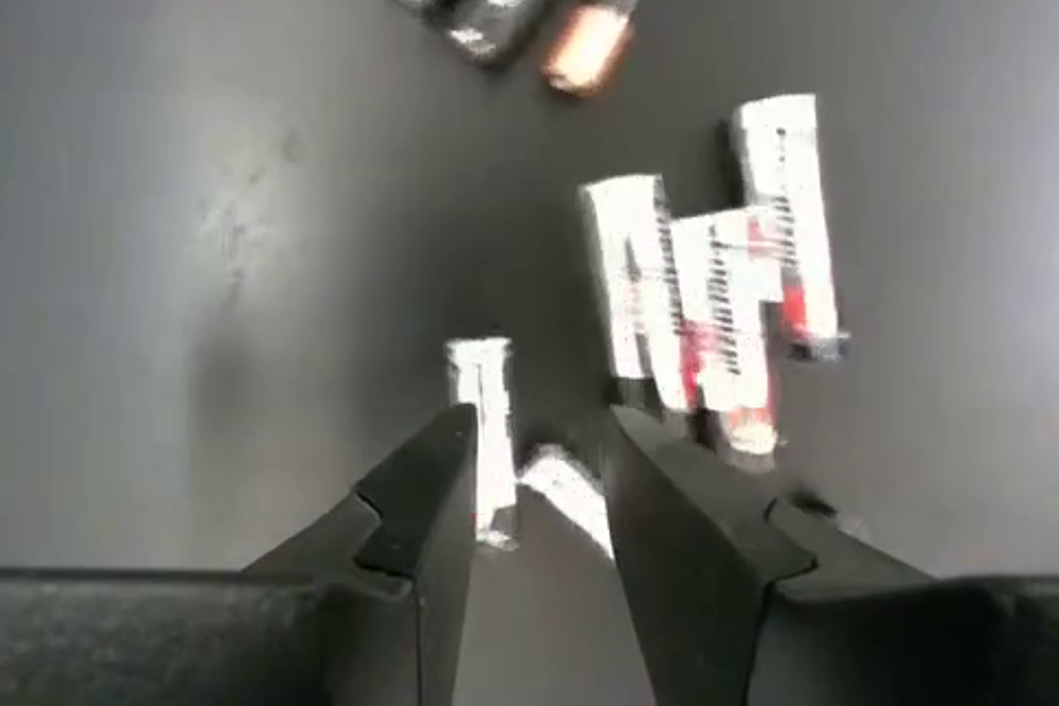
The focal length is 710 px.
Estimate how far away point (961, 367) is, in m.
0.144
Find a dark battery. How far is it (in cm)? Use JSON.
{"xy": [593, 40], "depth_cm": 12.2}
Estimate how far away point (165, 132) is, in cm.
12.8
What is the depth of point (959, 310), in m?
0.142
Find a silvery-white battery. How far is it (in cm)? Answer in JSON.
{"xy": [476, 356], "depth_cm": 13.7}
